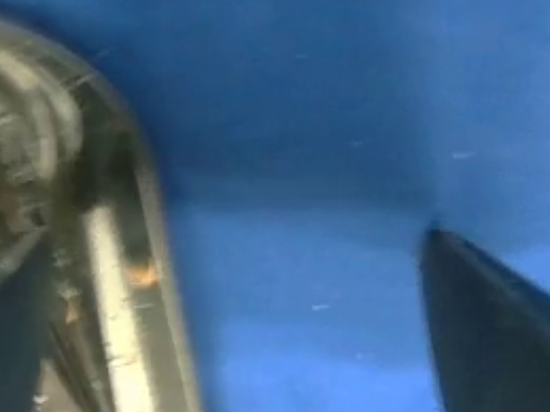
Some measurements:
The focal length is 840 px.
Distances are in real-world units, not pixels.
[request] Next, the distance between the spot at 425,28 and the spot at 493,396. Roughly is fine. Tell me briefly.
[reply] Best guess: 0.06 m.
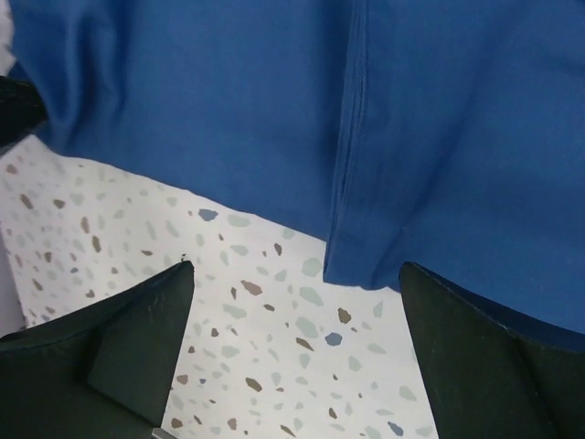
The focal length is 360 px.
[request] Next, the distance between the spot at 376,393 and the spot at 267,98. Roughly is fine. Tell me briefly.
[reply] Best guess: 0.24 m.
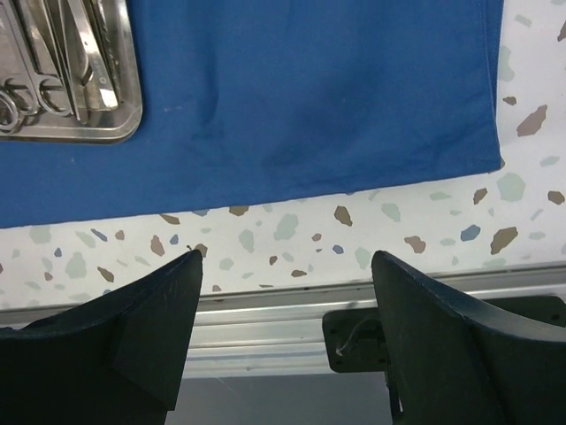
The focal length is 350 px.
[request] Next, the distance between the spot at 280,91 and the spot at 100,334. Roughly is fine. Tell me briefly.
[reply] Best guess: 0.19 m.
